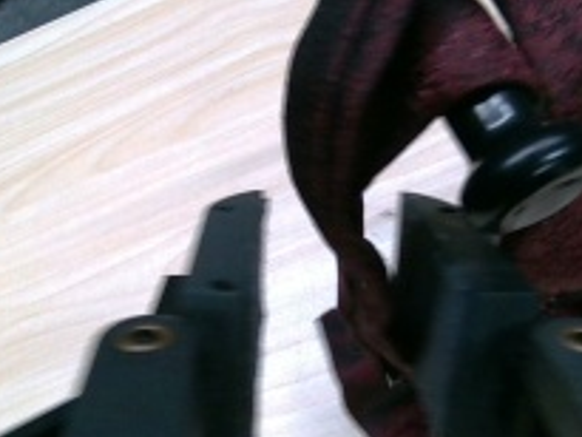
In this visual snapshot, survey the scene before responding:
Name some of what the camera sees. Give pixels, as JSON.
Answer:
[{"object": "end peg", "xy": [523, 163]}]

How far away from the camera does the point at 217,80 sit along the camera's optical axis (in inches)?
12.43

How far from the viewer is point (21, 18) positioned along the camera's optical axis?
4.202 feet

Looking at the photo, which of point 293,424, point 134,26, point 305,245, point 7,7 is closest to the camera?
point 293,424

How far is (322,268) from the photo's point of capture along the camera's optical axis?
0.259 m

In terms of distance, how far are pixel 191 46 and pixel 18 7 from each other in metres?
1.152

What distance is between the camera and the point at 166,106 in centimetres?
31.6

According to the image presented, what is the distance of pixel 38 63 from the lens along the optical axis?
34.9 cm

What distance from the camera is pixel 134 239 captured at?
285mm

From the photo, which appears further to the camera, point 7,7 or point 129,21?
point 7,7

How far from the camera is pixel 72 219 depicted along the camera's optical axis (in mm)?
297

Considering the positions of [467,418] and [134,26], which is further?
[134,26]

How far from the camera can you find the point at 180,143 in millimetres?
304

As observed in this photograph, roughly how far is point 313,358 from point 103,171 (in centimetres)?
14.3

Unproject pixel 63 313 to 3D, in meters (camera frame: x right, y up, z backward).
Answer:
(-0.103, -0.043, -0.276)

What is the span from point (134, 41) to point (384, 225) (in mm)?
177

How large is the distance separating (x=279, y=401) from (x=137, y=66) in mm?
194

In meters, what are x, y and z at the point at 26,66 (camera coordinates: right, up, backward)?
(-0.149, 0.085, -0.351)
